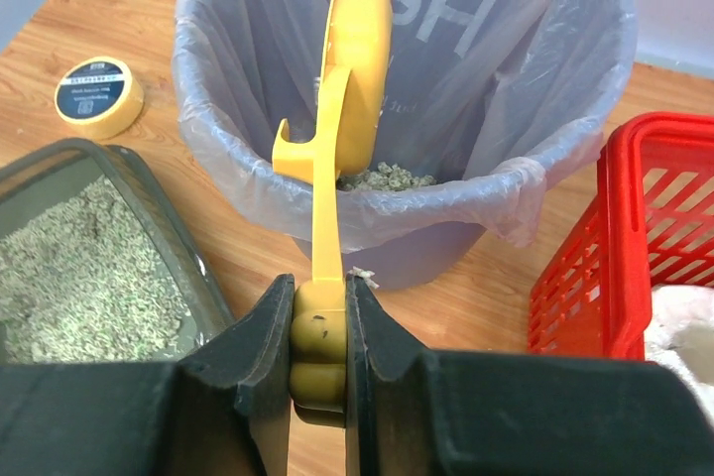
Suppose the yellow scoop at (334, 154) and the yellow tape roll at (97, 89) trade spots. Would the yellow scoop at (334, 154) then be the one farther right in the image?
no

Which side of the yellow tape roll at (97, 89) would you tap to send it away from the middle of the picture, left or right?
right

